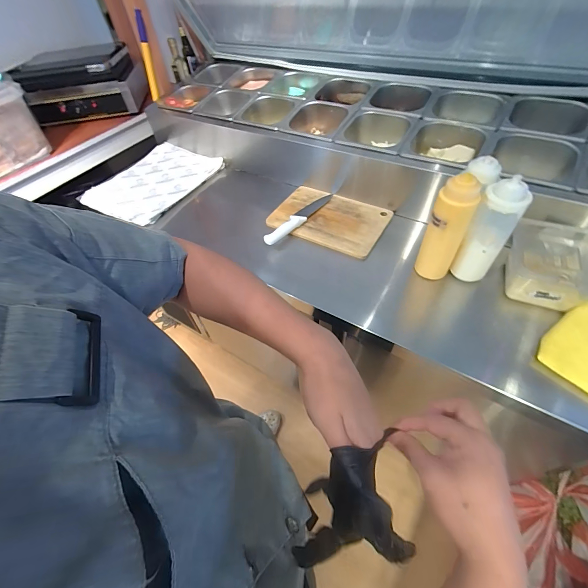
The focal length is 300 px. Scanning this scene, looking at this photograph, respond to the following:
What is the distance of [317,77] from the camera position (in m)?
1.040

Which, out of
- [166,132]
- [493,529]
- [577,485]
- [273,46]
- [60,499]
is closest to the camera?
[60,499]

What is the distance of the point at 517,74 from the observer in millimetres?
821

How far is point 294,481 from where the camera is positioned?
407 mm

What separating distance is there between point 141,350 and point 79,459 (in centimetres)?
11.1

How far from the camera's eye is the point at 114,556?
13.8cm

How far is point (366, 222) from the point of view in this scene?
2.633 ft

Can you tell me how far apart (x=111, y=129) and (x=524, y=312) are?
154.0 centimetres

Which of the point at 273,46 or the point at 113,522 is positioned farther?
the point at 273,46

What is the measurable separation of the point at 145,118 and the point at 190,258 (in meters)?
1.194

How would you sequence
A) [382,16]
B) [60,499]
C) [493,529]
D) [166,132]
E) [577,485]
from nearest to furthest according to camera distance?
[60,499] → [493,529] → [577,485] → [382,16] → [166,132]

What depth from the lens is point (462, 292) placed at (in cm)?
70.7

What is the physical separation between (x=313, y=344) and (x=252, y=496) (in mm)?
166

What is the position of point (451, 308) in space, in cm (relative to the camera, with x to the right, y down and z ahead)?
(37.5, 3.5, 74.0)

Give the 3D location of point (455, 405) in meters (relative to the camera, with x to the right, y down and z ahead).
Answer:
(0.167, 0.115, 0.323)

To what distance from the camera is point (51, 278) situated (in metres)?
0.206

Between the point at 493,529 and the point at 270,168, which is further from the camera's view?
the point at 270,168

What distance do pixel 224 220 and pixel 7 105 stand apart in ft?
2.415

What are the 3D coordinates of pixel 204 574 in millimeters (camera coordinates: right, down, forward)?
(-62, 194, 210)

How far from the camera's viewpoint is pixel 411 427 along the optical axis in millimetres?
315

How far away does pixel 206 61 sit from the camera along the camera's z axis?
3.932 feet

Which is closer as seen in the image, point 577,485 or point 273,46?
point 577,485

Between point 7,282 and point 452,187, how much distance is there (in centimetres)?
60.6
